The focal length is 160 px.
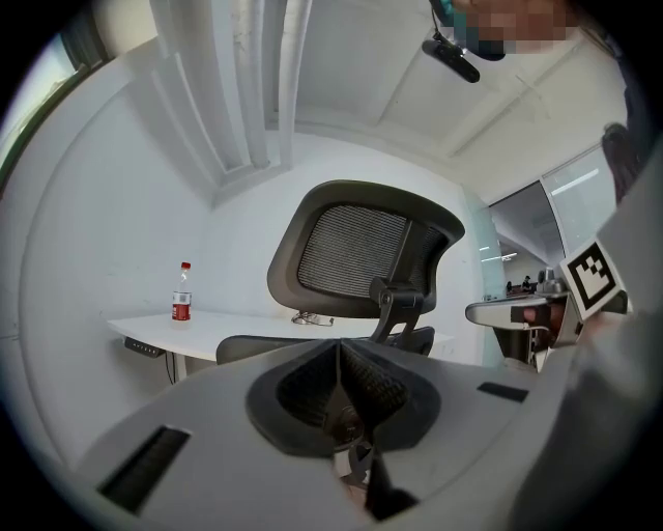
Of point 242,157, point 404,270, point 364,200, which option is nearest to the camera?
point 364,200

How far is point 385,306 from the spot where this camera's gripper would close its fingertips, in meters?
0.100

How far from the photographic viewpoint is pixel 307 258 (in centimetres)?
21.4

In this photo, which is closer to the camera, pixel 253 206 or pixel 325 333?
pixel 325 333

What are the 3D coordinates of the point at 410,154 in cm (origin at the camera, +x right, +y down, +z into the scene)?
(92.8, -133.1, 155.1)

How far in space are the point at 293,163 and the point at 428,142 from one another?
6.948 ft

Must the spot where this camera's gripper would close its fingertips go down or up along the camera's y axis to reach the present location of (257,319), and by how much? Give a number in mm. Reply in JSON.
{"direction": "down", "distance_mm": 242}

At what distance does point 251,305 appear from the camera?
2.754ft

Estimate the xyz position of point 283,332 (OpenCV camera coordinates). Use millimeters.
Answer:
(-215, 292, 613)

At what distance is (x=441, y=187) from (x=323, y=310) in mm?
2057

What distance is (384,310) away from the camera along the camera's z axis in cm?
19.1

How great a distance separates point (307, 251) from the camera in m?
0.212

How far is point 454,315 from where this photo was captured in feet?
3.908

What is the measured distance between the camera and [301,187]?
1.091 m

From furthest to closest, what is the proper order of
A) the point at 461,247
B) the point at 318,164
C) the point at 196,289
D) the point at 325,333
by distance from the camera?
the point at 461,247 > the point at 318,164 > the point at 196,289 > the point at 325,333

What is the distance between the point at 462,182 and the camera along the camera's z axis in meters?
1.721

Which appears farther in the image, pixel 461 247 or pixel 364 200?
pixel 461 247

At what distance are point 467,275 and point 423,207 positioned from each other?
1733 millimetres

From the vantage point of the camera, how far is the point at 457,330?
1.166 metres

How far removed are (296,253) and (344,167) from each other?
1315mm

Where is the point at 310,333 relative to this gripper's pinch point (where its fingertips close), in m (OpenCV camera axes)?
(-0.113, 0.255, 0.541)

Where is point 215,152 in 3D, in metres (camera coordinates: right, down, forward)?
(-0.820, -0.770, 0.793)

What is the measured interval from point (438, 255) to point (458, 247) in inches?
61.21

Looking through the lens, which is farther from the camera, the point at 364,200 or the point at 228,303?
the point at 228,303

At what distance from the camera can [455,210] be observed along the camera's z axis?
1.476 m

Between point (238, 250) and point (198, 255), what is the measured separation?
0.277 metres

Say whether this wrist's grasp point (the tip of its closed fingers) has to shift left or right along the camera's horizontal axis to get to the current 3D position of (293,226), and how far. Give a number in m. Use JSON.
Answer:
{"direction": "left", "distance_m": 0.063}
